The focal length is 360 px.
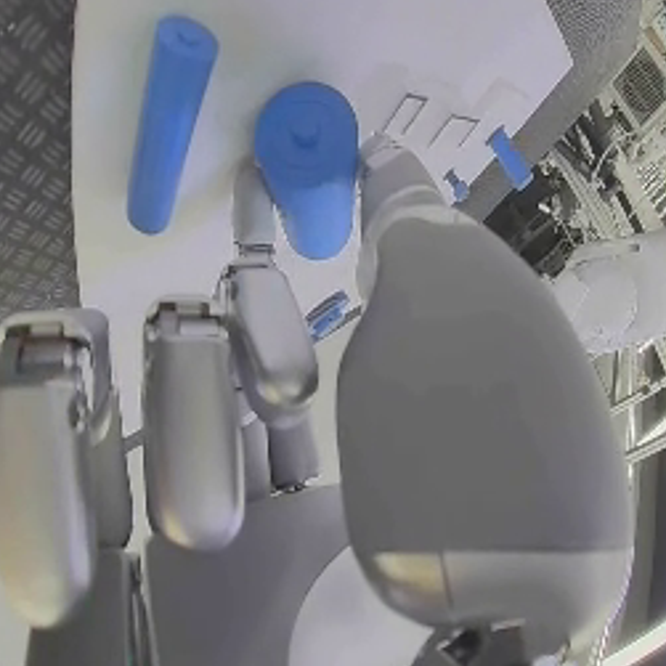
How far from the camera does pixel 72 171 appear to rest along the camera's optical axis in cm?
8.0

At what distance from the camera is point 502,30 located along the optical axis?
0.493 feet

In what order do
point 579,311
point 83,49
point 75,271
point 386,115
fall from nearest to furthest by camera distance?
point 83,49 → point 75,271 → point 386,115 → point 579,311

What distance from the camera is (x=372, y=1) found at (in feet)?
0.31

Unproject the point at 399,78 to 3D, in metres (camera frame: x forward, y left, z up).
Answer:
(0.135, -0.029, 0.087)

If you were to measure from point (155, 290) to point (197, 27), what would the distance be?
108 mm

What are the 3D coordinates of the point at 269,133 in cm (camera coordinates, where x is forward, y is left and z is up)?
(10.5, 2.1, 5.1)

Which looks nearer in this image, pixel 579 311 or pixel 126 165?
pixel 126 165

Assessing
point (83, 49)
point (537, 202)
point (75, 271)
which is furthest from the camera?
point (537, 202)

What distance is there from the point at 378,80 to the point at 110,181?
0.10m

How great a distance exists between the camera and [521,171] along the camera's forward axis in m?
0.24

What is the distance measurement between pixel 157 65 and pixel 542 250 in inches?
74.90

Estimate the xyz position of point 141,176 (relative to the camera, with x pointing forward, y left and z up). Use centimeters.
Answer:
(7.9, 4.9, 3.1)

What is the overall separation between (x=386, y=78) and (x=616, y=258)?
39.7 centimetres

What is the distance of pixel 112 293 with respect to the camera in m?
0.13

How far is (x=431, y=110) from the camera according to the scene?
0.14 metres

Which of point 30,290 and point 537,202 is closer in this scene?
point 30,290

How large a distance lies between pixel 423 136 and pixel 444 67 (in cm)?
3.1

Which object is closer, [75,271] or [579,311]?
[75,271]

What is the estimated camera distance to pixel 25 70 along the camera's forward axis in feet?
0.17

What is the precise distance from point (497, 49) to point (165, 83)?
185 millimetres

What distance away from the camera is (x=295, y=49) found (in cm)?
9.4

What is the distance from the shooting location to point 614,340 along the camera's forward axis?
0.34 m
